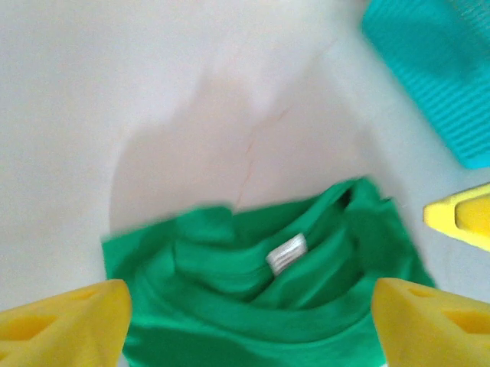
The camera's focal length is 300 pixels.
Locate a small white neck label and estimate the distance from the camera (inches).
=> x=287, y=254, 8.7 inches
